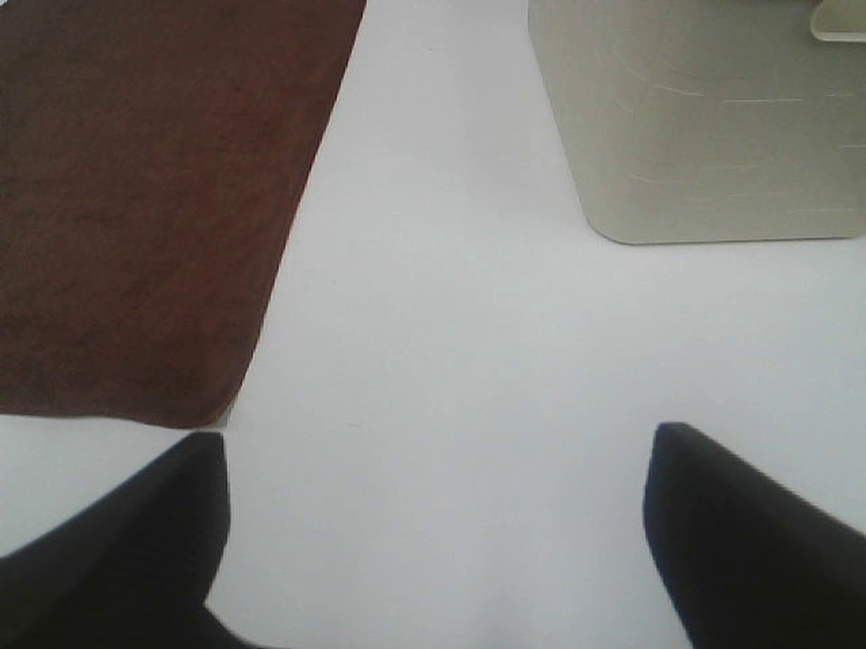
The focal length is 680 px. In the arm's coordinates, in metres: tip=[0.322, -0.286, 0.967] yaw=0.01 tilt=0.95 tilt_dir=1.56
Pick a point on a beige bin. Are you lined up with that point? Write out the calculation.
Beige bin: at (711, 121)
Spot straight below the gripper: (407, 647)
Error right in the picture ≈ 0.162 m
Error up in the picture ≈ 0.250 m
Picture right, in the arm's axes = (cos(yaw), sin(yaw)) = (cos(0.01), sin(0.01)) = (1.000, 0.010)
Picture up, in the arm's axes = (-sin(yaw), cos(yaw)) = (-0.010, 1.000)
Move = error right × picture right + error up × picture up = 0.162 × (1.000, 0.010) + 0.250 × (-0.010, 1.000) = (0.160, 0.252) m
Goal = tip + move = (0.322, -0.286) + (0.160, 0.252) = (0.482, -0.034) m
Distance to move = √(0.160² + 0.252²) = 0.299 m
Lined up (within 0.02 m)? 0.299 ≥ 0.02, so no
